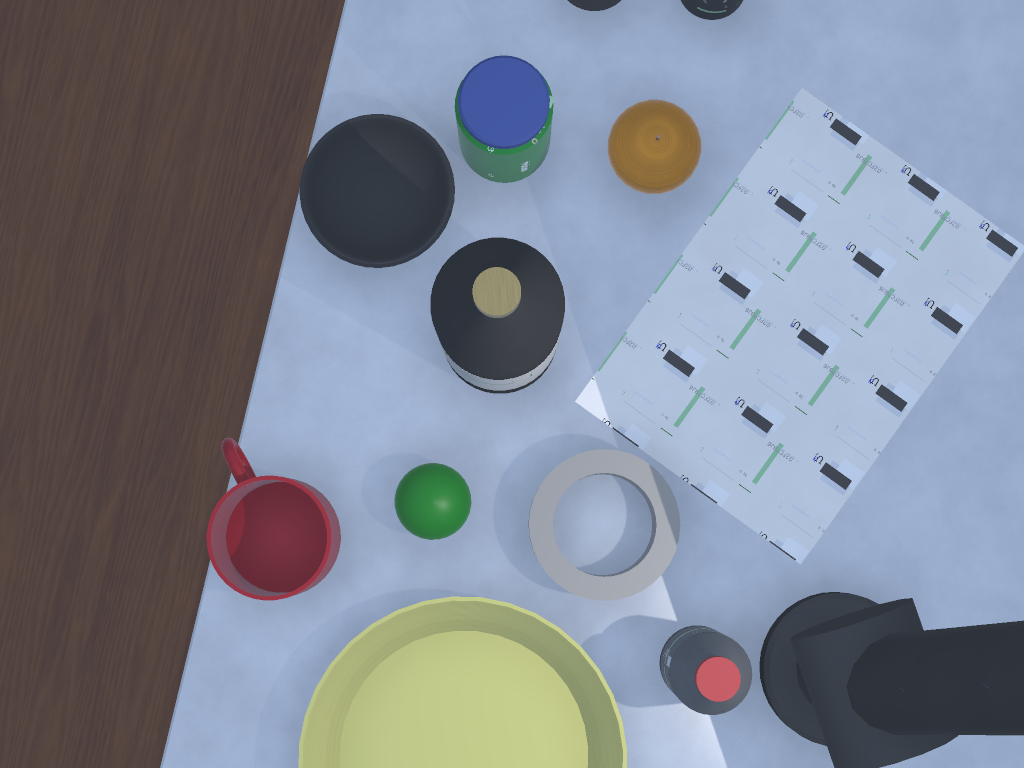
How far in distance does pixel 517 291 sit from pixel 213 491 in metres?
1.227

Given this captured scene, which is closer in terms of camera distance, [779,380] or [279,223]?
[779,380]

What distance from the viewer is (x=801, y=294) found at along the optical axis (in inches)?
63.75

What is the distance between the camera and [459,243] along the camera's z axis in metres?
1.622

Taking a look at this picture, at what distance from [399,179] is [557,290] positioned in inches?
11.24

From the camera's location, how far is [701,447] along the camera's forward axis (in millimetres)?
1612

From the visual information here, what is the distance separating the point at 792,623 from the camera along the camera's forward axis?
1.568 meters

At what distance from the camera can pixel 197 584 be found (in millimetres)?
2462

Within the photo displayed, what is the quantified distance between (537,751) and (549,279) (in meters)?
0.407

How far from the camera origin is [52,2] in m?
2.507

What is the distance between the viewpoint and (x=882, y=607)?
1430mm

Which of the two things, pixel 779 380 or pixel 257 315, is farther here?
pixel 257 315

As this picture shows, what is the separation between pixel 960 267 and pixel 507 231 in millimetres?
346

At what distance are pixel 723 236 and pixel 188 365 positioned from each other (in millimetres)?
1015

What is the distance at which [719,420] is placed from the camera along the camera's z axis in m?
1.613

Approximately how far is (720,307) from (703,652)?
0.288 m

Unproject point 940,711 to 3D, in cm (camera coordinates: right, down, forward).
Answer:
(25.6, 19.6, 127.3)

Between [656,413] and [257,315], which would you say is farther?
[257,315]

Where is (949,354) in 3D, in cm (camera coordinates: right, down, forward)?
(33.2, -2.2, 161.6)

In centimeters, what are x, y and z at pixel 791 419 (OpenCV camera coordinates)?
(21.2, 2.7, 161.3)

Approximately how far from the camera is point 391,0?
1634 mm
